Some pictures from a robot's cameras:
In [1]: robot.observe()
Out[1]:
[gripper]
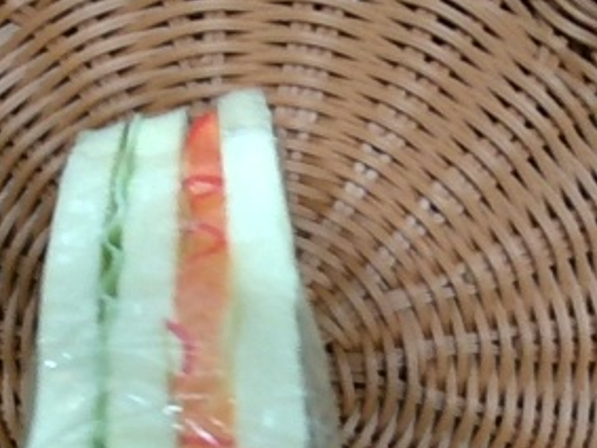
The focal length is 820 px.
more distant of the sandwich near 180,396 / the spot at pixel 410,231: The spot at pixel 410,231
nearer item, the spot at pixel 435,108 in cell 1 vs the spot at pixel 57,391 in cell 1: The spot at pixel 57,391 in cell 1
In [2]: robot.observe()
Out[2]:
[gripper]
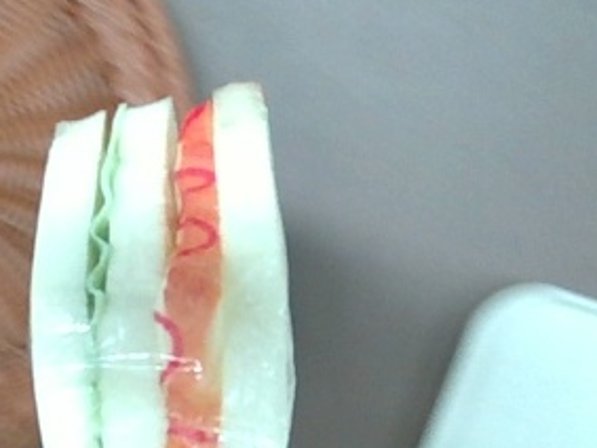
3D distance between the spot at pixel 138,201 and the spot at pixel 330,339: 0.282m
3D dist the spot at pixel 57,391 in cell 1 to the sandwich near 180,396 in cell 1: 0.023m
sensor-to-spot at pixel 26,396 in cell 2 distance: 0.383m
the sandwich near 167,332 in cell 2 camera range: 0.136m
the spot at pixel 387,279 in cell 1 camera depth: 0.210m
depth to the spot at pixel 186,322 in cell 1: 0.146m
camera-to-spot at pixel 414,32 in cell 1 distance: 0.204m
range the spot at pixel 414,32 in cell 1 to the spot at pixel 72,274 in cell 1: 0.101m
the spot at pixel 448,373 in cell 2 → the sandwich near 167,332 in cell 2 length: 0.304m
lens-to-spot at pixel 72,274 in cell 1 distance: 0.157m
